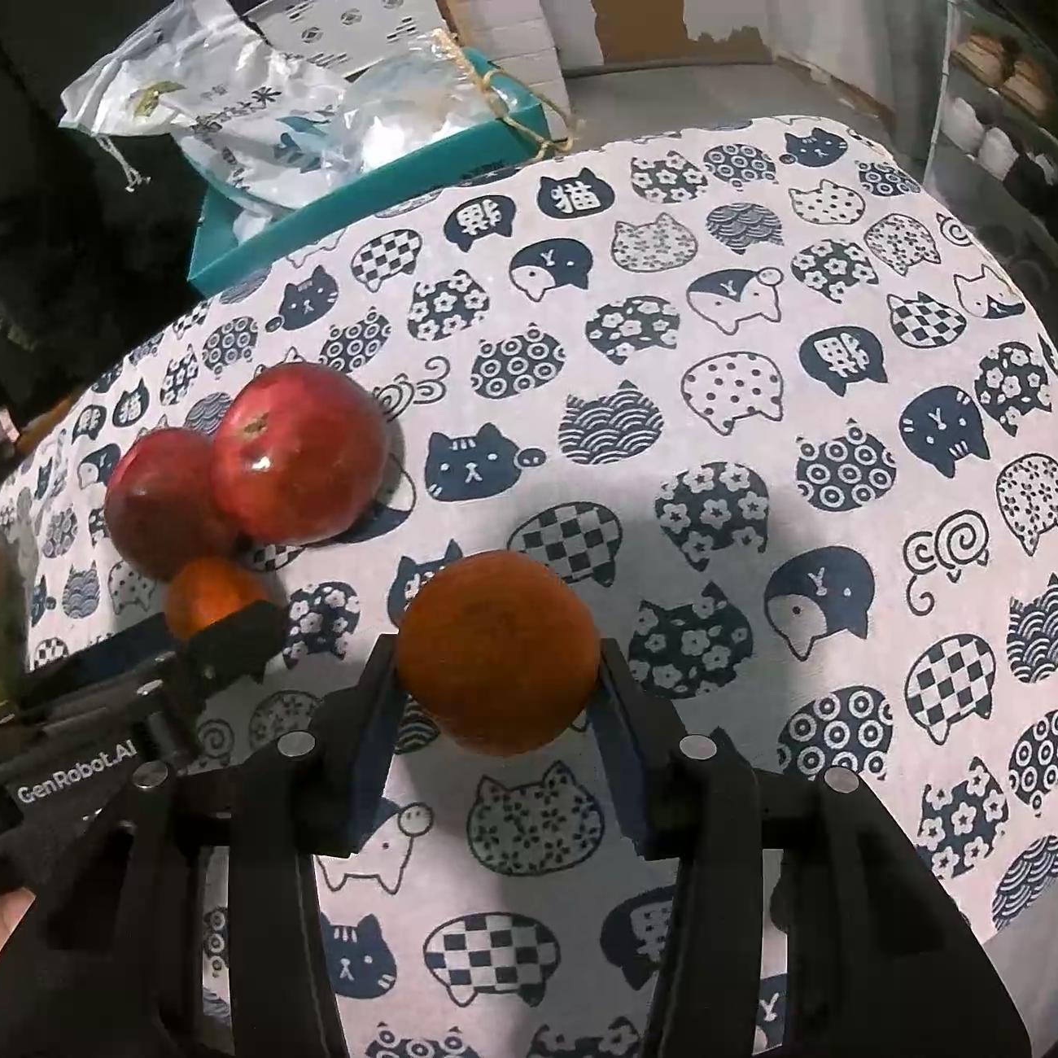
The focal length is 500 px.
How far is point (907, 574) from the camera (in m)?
0.126
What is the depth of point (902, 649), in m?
0.121
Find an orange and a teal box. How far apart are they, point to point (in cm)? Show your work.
Orange: at (500, 648), depth ~ 9.4 cm
Teal box: at (220, 262), depth ~ 35.0 cm
Gap in the image plane ~ 35.3 cm
Depth gap = 35.0 - 9.4 = 25.6 cm
Straight-line distance = sqrt(gap in the image plane**2 + depth gap**2) = sqrt(35.3**2 + 25.6**2) = 43.6 cm
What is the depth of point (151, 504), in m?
0.165
